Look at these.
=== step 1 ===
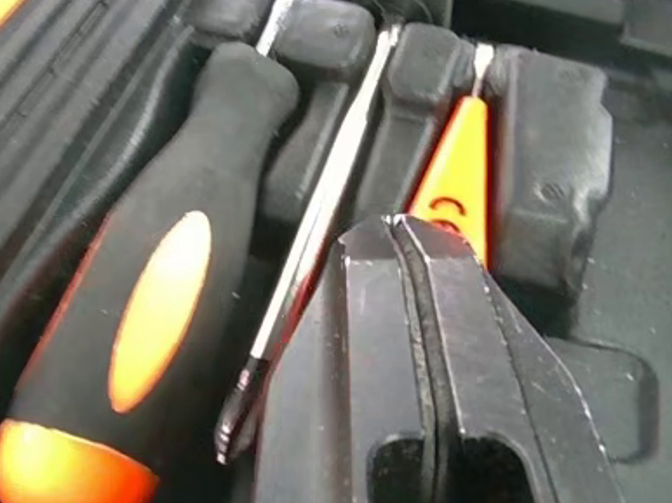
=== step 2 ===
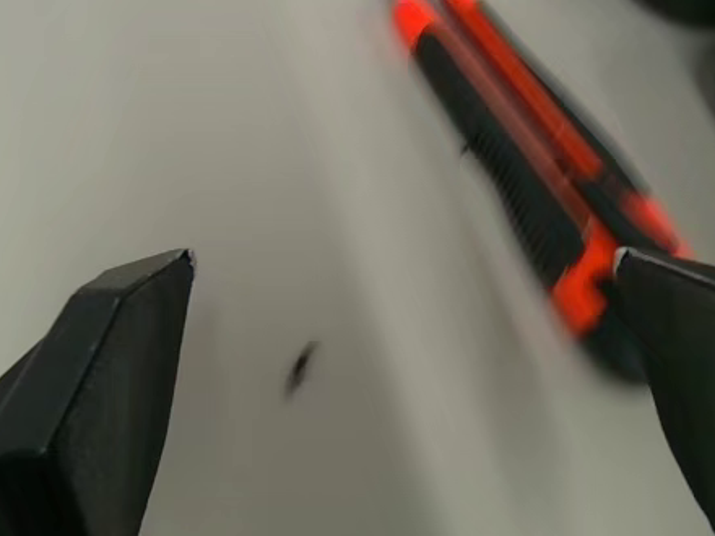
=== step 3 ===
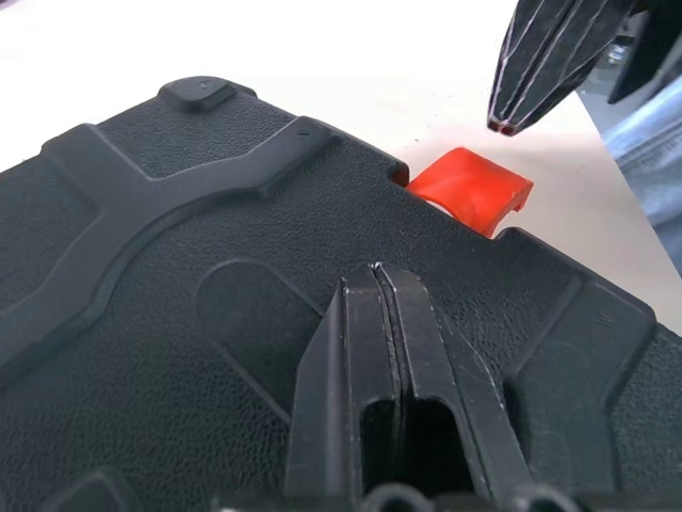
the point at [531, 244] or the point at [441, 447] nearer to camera the point at [441, 447]
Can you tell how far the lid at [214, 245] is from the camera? 111 mm
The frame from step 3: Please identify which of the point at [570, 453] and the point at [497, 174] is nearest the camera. the point at [570, 453]
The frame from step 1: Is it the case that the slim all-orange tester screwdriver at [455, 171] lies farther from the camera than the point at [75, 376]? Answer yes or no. yes
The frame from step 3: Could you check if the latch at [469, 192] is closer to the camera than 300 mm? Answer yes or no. yes
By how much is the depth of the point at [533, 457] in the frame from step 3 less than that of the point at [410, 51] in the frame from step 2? 112 mm
